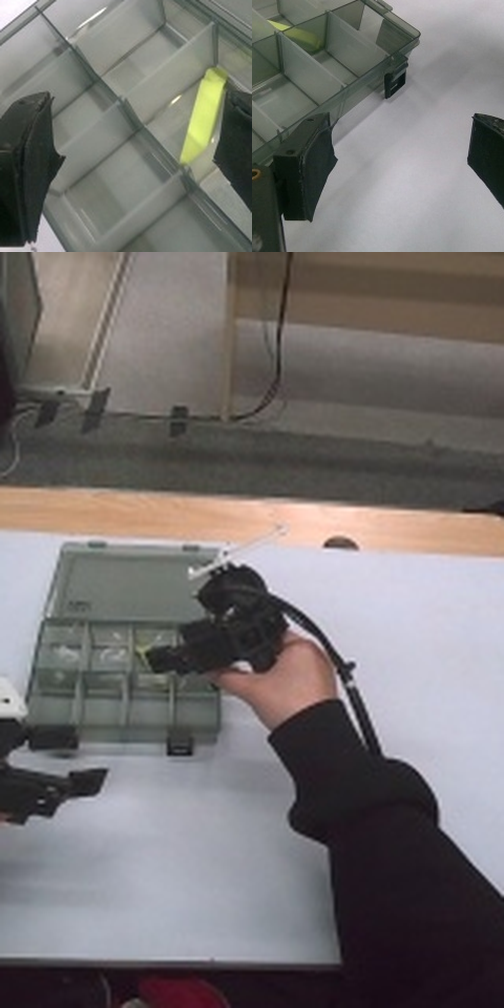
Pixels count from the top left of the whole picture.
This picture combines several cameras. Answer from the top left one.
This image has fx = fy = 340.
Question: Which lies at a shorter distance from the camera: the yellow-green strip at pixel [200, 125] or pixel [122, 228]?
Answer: Pixel [122, 228] is nearer.

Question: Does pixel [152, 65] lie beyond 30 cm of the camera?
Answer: No.

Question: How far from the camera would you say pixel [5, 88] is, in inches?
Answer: It's 9 in away.

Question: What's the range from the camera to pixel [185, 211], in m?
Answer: Depth: 0.18 m.

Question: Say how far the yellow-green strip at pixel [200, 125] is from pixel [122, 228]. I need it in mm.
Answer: It comes to 72 mm.

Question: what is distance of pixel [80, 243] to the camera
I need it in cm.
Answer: Depth: 19 cm.

